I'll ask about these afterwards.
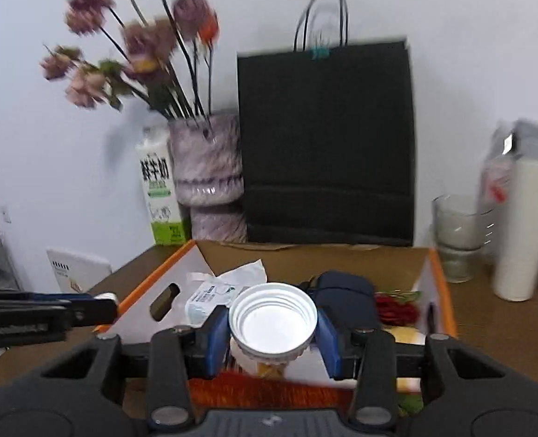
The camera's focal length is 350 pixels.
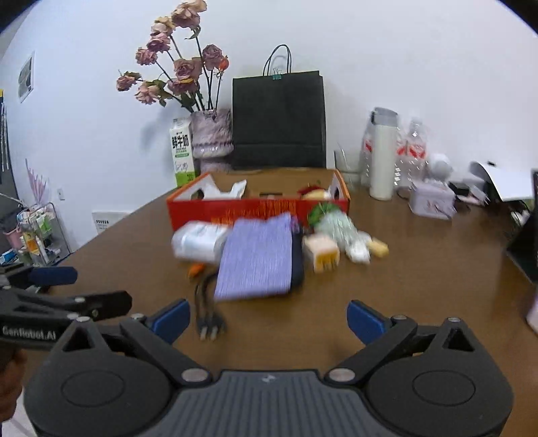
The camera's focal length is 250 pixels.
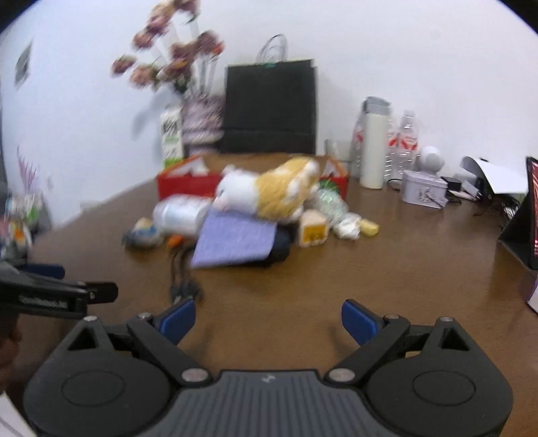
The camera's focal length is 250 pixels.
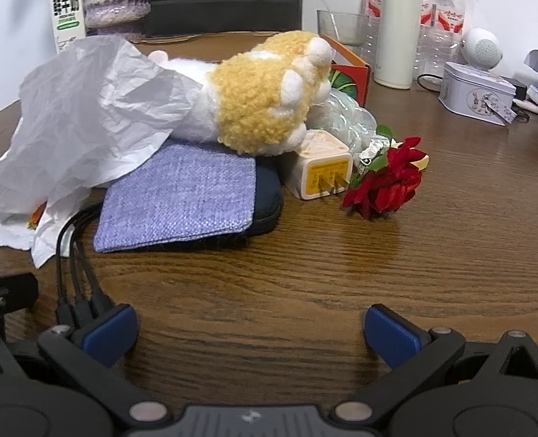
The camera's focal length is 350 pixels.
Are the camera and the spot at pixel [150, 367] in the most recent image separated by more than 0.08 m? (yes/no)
Yes.
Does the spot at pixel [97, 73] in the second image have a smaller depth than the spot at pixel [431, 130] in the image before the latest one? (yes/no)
No.
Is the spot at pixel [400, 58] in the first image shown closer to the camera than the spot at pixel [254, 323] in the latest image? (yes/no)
No.
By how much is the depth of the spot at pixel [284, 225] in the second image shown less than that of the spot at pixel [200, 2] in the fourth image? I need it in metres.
0.127 m.
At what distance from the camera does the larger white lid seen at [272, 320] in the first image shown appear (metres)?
0.128 m.
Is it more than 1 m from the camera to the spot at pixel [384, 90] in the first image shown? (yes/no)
No.
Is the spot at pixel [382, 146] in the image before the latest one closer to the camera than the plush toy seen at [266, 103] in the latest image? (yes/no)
No.
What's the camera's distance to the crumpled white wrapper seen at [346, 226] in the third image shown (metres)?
0.329 m.
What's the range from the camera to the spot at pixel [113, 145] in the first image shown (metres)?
0.783 m.
